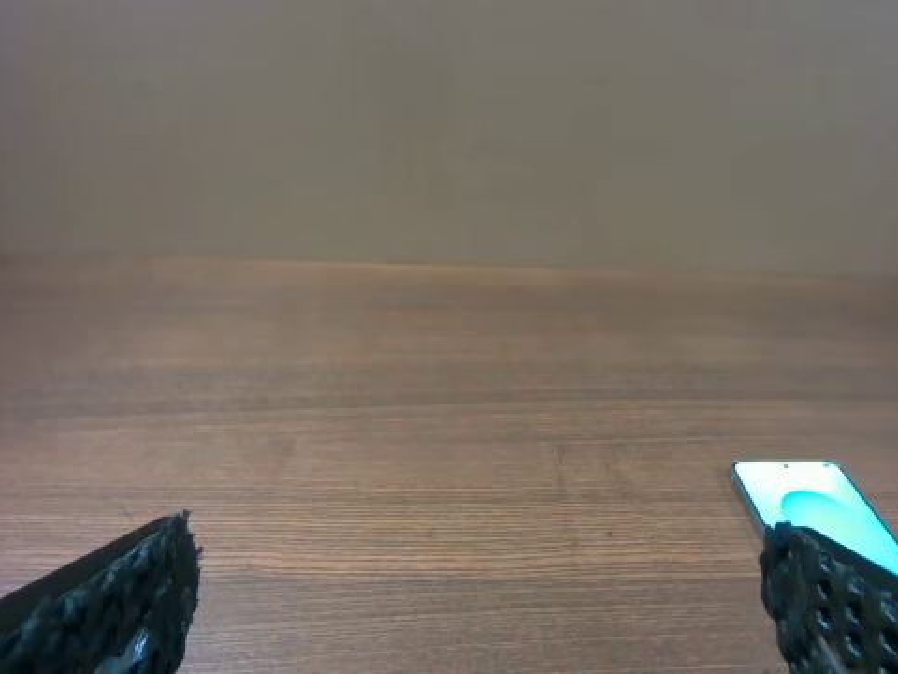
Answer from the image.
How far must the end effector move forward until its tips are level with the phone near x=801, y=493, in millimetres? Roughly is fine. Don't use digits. Two hundred six millimetres.
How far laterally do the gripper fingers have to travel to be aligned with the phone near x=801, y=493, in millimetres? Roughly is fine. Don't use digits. One hundred eighty millimetres to the right.
